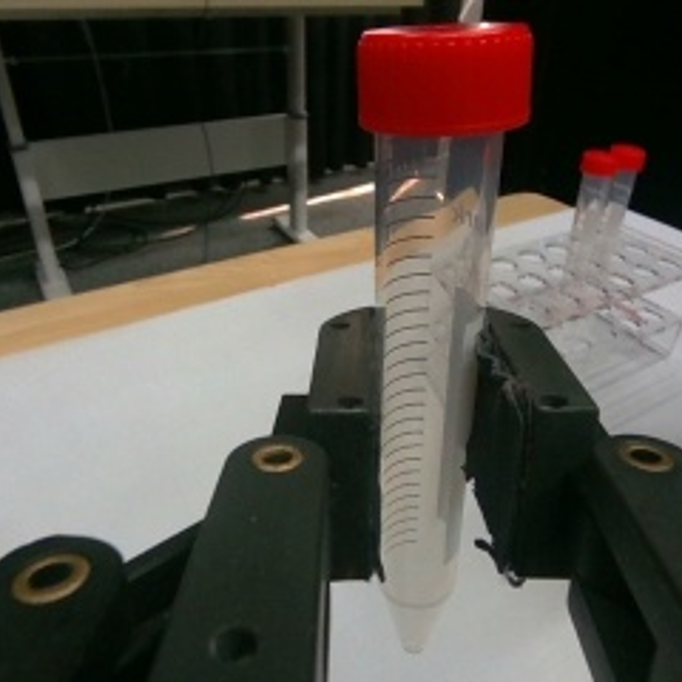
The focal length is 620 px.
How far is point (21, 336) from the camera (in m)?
0.441
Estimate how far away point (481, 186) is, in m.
0.076
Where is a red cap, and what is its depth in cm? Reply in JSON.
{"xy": [444, 72], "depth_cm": 6.7}
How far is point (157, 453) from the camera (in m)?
0.323
